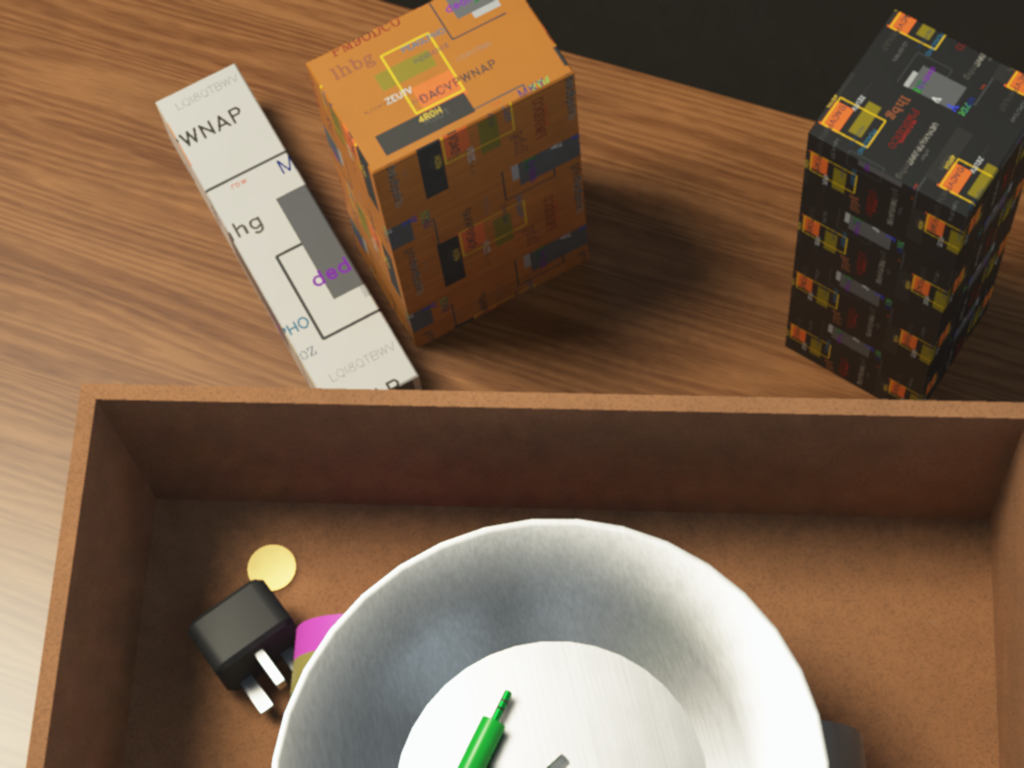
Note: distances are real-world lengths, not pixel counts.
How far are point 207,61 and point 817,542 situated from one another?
40.3 centimetres

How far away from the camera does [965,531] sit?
3.231 feet

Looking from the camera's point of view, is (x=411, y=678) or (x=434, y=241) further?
(x=434, y=241)

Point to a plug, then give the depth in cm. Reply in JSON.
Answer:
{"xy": [485, 737], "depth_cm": 87.2}

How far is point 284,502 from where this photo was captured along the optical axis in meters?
1.014

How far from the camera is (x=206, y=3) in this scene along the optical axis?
1.135 m

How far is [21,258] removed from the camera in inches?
42.52

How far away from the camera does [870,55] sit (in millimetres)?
863

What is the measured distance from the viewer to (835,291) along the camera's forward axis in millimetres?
951

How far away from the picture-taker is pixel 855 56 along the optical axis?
135.0cm

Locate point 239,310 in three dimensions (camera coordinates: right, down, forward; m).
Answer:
(-0.133, -0.036, 1.060)

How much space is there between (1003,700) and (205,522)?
1.214 feet

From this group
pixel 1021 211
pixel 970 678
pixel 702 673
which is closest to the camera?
pixel 702 673

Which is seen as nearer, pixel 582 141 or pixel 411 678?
pixel 411 678

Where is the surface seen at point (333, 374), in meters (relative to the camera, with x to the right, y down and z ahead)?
(-0.082, -0.004, 1.001)

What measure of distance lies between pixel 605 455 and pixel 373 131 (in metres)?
0.172

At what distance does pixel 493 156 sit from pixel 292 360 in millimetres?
177

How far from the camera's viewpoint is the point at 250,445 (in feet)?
3.119
